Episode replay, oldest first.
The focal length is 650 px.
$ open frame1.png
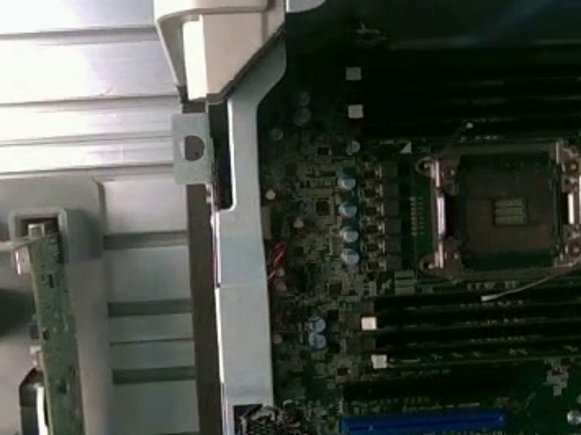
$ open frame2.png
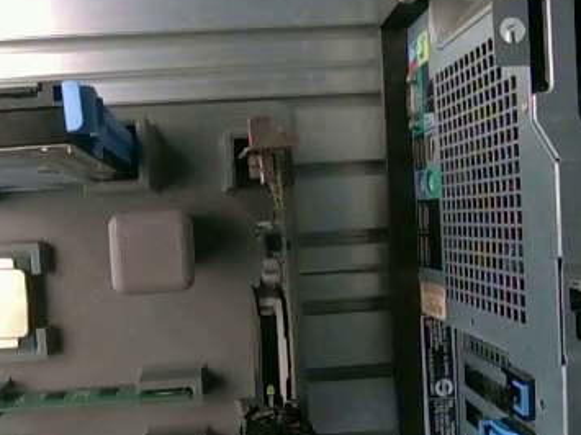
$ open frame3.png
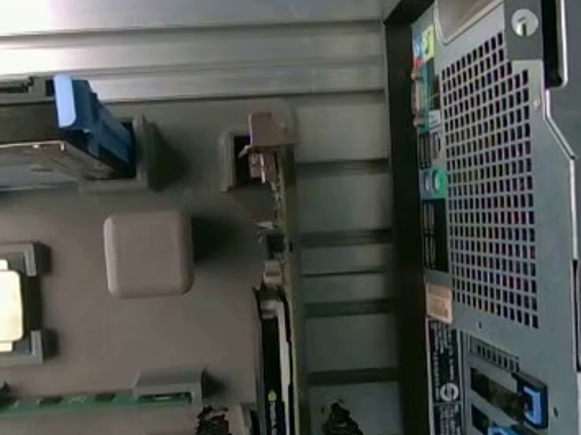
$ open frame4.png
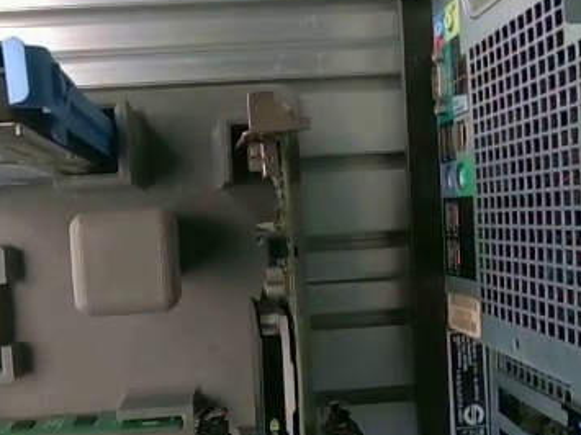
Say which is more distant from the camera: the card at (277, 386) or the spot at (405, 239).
spot at (405, 239)

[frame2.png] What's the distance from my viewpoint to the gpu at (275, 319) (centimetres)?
29

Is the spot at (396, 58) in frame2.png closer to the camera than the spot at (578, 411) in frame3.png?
No

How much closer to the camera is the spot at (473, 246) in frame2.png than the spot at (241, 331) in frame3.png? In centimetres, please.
7

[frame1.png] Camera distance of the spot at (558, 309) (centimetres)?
37

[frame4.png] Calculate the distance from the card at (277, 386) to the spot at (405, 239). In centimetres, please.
12

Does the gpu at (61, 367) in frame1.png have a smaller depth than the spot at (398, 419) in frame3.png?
Yes

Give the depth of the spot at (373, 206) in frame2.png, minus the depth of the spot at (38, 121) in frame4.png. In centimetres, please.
20

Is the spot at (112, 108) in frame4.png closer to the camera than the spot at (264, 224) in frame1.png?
No

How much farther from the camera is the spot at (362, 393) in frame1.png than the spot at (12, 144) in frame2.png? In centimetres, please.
15

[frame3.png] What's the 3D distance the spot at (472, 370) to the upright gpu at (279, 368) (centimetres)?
12

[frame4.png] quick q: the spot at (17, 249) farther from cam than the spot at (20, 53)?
Yes

